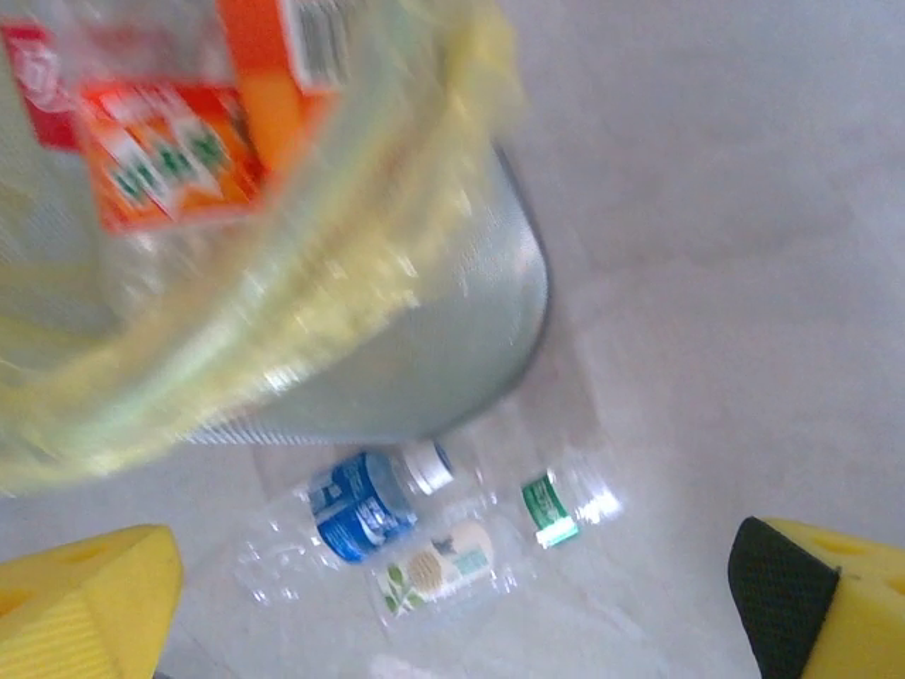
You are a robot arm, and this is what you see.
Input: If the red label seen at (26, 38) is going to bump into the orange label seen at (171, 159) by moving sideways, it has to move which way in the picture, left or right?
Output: right
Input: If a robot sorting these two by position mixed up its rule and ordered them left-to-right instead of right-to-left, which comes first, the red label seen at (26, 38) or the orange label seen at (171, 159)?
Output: the red label
